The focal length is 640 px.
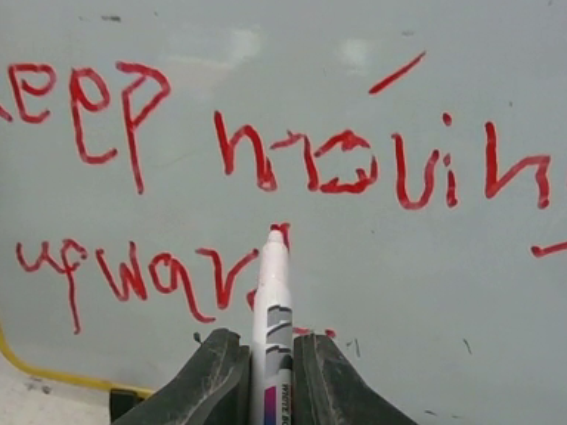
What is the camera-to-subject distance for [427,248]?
0.765 feet

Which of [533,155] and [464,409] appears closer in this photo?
[533,155]

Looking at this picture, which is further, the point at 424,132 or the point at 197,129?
the point at 197,129

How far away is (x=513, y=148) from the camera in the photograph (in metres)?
0.208

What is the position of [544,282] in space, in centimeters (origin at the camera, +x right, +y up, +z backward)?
(9.2, -2.5, -22.6)

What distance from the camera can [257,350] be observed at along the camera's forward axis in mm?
139

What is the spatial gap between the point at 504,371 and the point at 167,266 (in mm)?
143

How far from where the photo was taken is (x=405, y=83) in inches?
8.23

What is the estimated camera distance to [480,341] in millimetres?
244

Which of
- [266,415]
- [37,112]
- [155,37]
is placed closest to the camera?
[266,415]

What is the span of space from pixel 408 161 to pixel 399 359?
0.087 m

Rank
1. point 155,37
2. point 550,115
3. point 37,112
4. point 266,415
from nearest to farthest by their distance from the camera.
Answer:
point 266,415 < point 550,115 < point 155,37 < point 37,112

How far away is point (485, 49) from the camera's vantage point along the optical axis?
0.198m

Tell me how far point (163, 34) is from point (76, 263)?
115mm

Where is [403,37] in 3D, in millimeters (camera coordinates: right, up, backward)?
(37, 54, -203)

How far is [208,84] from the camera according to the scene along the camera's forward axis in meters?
0.228

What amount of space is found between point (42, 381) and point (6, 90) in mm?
171

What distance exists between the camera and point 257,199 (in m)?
0.243

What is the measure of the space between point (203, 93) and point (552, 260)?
13.5 cm

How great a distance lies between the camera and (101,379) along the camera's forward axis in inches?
12.49

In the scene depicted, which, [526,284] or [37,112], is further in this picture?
[37,112]

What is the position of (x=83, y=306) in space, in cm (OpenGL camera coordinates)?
(-9.3, -4.4, -29.6)

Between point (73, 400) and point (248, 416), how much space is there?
0.828 ft
